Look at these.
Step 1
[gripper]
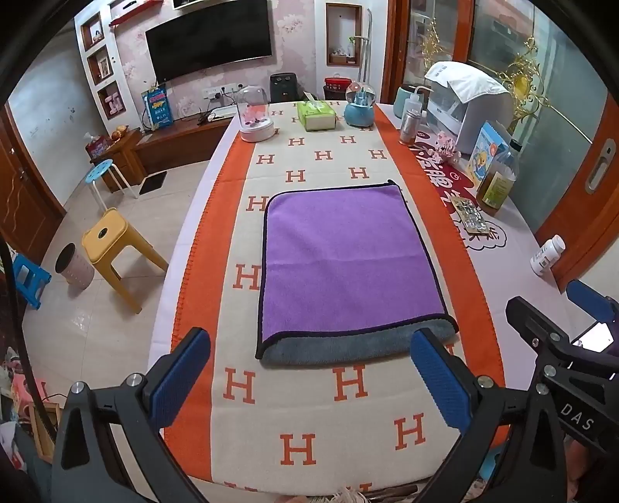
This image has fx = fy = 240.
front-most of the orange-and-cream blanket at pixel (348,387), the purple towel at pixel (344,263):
The orange-and-cream blanket.
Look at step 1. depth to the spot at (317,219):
44.1 centimetres.
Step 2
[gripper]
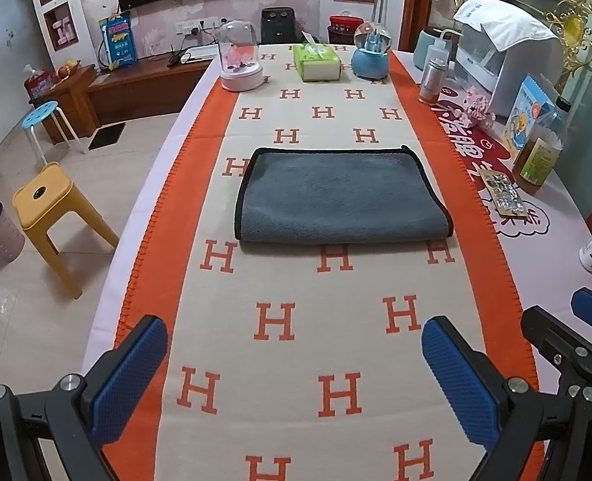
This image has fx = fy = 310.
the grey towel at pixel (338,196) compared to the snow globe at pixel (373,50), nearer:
The grey towel.
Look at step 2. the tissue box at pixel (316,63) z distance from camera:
64.1 centimetres.
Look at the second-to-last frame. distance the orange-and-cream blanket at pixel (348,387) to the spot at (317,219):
29.5 centimetres.
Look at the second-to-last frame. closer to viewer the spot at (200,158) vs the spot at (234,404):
The spot at (234,404).
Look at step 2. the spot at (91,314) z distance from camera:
109.8 centimetres.
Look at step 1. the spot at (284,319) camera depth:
33.8 centimetres.
